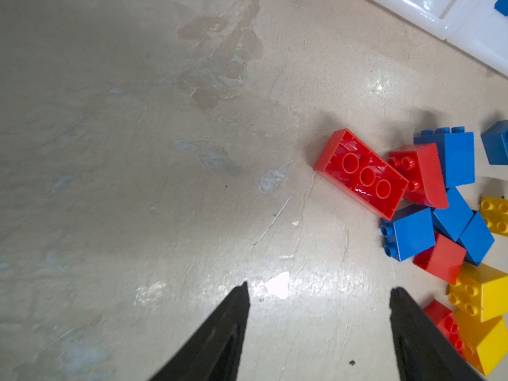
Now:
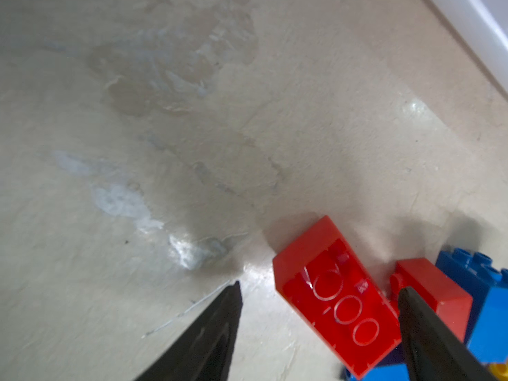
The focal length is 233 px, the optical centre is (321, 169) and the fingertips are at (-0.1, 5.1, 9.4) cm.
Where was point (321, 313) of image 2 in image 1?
[352, 182]
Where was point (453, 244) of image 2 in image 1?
[420, 130]
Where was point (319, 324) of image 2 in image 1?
[354, 190]
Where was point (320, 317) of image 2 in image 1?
[353, 185]
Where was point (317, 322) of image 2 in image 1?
[352, 188]
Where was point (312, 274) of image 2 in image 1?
[339, 159]
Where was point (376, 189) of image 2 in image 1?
[358, 109]
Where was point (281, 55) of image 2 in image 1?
[277, 47]
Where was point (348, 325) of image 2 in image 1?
[371, 186]
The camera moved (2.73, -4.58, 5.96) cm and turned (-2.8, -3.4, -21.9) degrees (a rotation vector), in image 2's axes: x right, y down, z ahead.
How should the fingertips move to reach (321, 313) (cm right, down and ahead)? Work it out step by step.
Same point in image 1: (352, 182)
Lens distortion: small
Corrected for the turn = (352, 182) rotated by (2.8, 3.4, 21.9) degrees = (361, 184)
Parallax in y = 184 − 313 = -129 px
Pixels from centre = 184 − 169 = 15 px
Depth = (focal length × move down − pixels from centre × move ahead) / parallax = (233 × (-4.58) − 15 × 5.96) / (-129) = (-1067.14 − 89.4) / (-129) = -1156.54 / (-129) = 9.0 cm
Right of the camera ≈ 0.0 cm
Down from the camera ≈ 5.2 cm
From the fingertips = (right, down, depth) − fingertips = (0.0, 5.2, 9.0) − (-0.1, 5.1, 9.4) = (0.1, 0.1, -0.4) cm
Would closing now pinch that exact spot? yes
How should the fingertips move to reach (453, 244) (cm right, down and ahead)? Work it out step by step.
Same point in image 1: (420, 130)
Lens distortion: small, but non-square pixels can throw off triangulation
Depth ≈ 14.0 cm
Right of the camera ≈ 8.0 cm
Down from the camera ≈ 4.2 cm
From the fingertips = (right, down, depth) − fingertips = (8.0, 4.2, 14.0) − (-0.1, 5.1, 9.4) = (8.1, -0.9, 4.6) cm
Would closing now pinch that exact spot? no
